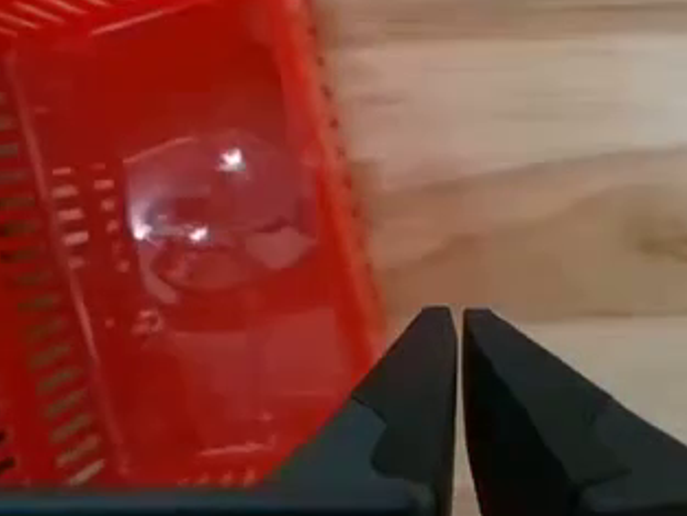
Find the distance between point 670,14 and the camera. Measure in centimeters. 15.1 centimeters
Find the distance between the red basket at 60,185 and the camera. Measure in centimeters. 20.4 centimeters
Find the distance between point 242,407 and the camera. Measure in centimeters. 20.5 centimeters
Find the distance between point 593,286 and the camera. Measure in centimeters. 17.1 centimeters
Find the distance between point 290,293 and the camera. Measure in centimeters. 19.3 centimeters
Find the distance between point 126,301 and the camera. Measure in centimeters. 20.8 centimeters
